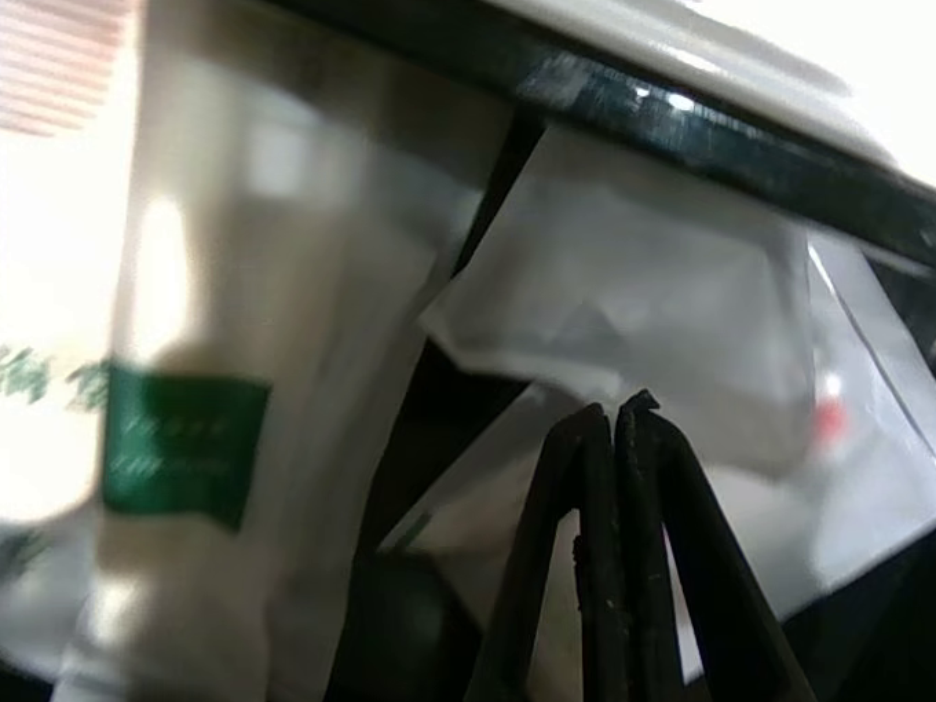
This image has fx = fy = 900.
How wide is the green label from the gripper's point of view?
approx. 2.4 centimetres
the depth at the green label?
approx. 15.0 centimetres
